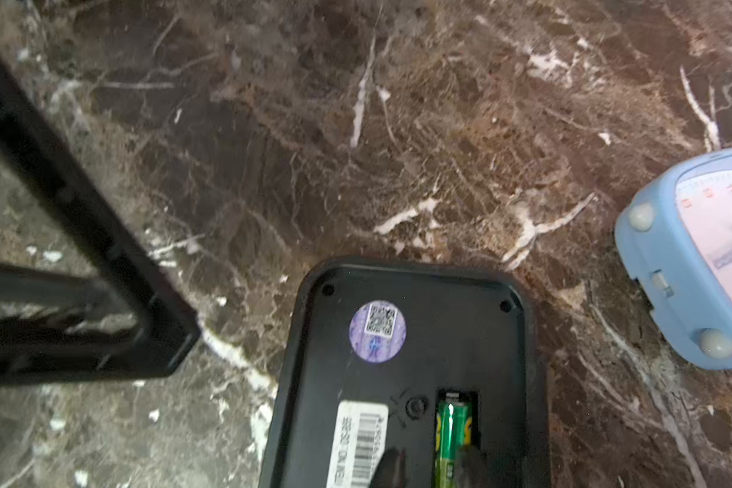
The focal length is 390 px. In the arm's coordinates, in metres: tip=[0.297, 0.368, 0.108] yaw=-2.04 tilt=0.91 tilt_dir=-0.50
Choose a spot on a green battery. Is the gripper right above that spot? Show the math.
Green battery: at (449, 420)
Where the gripper would land: (421, 456)
Error right in the image: about 0.011 m
Error up in the image: about 0.012 m
Image right, in the arm's axes = (cos(yaw), sin(yaw)) = (cos(-2.04), sin(-2.04)) = (-0.452, -0.892)
Image up, in the arm's axes = (-sin(yaw), cos(yaw)) = (0.892, -0.452)
Move = error right * image right + error up * image up = 0.011 * (-0.452, -0.892) + 0.012 * (0.892, -0.452) = (0.006, -0.015) m
Target = tip + move = (0.297, 0.368) + (0.006, -0.015) = (0.303, 0.353) m
Length of the move = sqrt(0.006^2 + (-0.015)^2) = 0.016 m
Lined up (within 0.02 m)? 0.016 < 0.02, so yes
